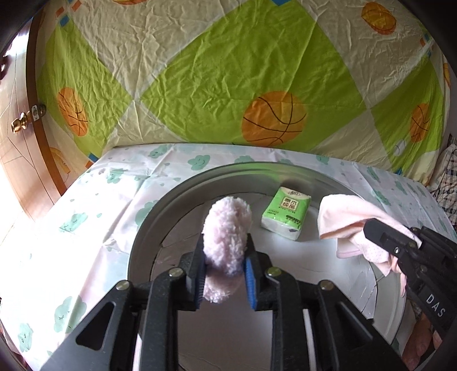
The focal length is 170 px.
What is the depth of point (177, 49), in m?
0.25
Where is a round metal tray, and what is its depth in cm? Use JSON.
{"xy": [264, 178], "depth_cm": 24.1}
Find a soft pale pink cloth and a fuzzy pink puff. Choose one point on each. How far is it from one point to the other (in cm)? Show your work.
Soft pale pink cloth: at (343, 214), depth ≈ 12.4 cm
Fuzzy pink puff: at (229, 219), depth ≈ 10.6 cm
Gap across the image ≈ 10.0 cm
Depth gap = 12.4 - 10.6 = 1.8 cm
Total distance = √(gap across the image² + depth gap²) = √(10.0² + 1.8²) = 10.2 cm
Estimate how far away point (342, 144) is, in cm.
37.6
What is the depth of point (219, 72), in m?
0.28
